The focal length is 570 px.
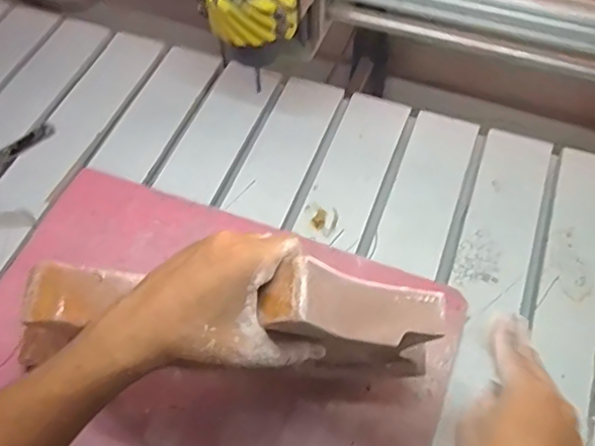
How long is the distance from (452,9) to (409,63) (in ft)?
0.87

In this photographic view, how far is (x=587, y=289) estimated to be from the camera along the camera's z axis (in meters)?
0.69

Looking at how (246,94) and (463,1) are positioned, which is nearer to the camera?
(463,1)

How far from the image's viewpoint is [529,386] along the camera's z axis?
1.225ft

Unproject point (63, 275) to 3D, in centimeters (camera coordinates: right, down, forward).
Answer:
(-16.3, 3.6, 39.7)

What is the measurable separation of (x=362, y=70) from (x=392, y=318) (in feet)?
1.95

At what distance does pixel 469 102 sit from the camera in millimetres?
979

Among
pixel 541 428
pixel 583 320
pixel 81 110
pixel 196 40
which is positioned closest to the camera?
pixel 541 428

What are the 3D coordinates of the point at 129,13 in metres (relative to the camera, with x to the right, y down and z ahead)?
(-0.343, -0.427, 1.147)

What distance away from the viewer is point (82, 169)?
798mm

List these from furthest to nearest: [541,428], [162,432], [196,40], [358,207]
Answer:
[196,40] → [358,207] → [162,432] → [541,428]

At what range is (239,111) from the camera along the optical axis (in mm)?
855

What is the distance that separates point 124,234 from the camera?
0.73 m

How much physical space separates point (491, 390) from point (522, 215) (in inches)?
16.21

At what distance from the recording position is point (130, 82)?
88.2cm

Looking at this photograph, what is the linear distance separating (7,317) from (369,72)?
0.65 meters

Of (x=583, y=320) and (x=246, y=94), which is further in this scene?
(x=246, y=94)

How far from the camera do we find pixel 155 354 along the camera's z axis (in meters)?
0.35

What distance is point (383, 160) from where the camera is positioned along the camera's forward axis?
80.4 cm

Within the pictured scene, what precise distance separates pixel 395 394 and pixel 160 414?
254mm

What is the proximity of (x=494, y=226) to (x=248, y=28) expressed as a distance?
395 mm

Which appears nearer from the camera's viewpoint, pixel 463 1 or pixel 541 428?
pixel 541 428

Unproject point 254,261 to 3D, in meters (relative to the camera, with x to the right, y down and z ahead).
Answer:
(-0.027, 0.024, 0.361)
